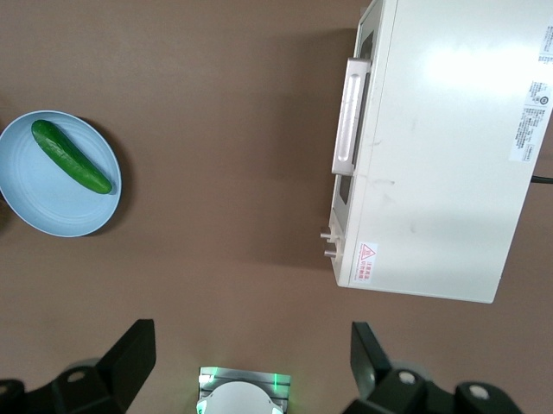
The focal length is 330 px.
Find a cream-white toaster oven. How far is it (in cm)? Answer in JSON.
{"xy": [449, 147], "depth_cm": 37.6}
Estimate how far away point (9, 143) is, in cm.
57.7
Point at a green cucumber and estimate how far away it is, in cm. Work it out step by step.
Location: (72, 155)
Edge pixels: (34, 122), (103, 194)
Span in pixels = sqrt((103 - 34)^2 + (194 - 122)^2) = 100 px
True span: about 16.0 cm
Depth = focal length * true span / span in pixels = 330 * 16.0 / 100 = 52.8 cm
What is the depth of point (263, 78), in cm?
55.9
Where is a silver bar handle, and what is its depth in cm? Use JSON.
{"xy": [347, 113], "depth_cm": 38.8}
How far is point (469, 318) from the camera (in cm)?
66.4
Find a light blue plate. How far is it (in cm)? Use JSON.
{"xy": [34, 194], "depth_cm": 61.2}
